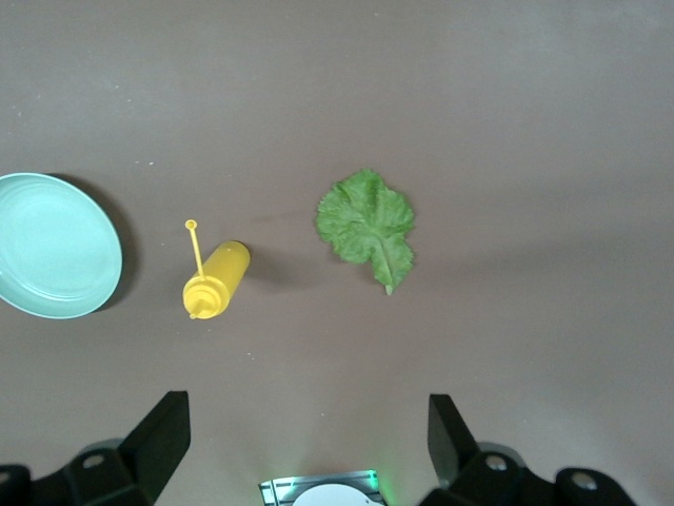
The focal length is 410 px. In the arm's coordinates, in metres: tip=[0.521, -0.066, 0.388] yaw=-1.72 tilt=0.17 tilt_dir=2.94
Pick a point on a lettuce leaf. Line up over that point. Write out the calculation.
Lettuce leaf: at (365, 218)
Going straight down, the gripper lands at: (330, 218)
Gap right in the image ≈ 0.045 m
Gap up in the image ≈ 0.001 m
Image right, in the arm's axes = (cos(yaw), sin(yaw)) = (cos(-1.72), sin(-1.72)) = (-0.149, -0.989)
Image up, in the arm's axes = (-sin(yaw), cos(yaw)) = (0.989, -0.149)
Move = gap right · image right + gap up · image up = 0.045 · (-0.149, -0.989) + 0.001 · (0.989, -0.149) = (-0.006, -0.045) m
Target = tip + move = (0.521, -0.066) + (-0.006, -0.045) = (0.515, -0.111) m
Length of the move = √((-0.006)² + (-0.045)²) = 0.045 m
Already lined up (within 0.02 m)? 0.045 ≥ 0.02, so no
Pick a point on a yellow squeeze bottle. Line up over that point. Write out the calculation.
Yellow squeeze bottle: at (209, 290)
Going straight down, the gripper lands at: (330, 218)
Gap right in the image ≈ -0.121 m
Gap up in the image ≈ -0.044 m
Image right, in the arm's axes = (cos(yaw), sin(yaw)) = (cos(-1.72), sin(-1.72)) = (-0.149, -0.989)
Image up, in the arm's axes = (-sin(yaw), cos(yaw)) = (0.989, -0.149)
Move = gap right · image right + gap up · image up = -0.121 · (-0.149, -0.989) + (-0.044) · (0.989, -0.149) = (-0.025, 0.126) m
Target = tip + move = (0.521, -0.066) + (-0.025, 0.126) = (0.496, 0.060) m
Length of the move = √((-0.025)² + 0.126²) = 0.128 m
Already lined up (within 0.02 m)? 0.128 ≥ 0.02, so no
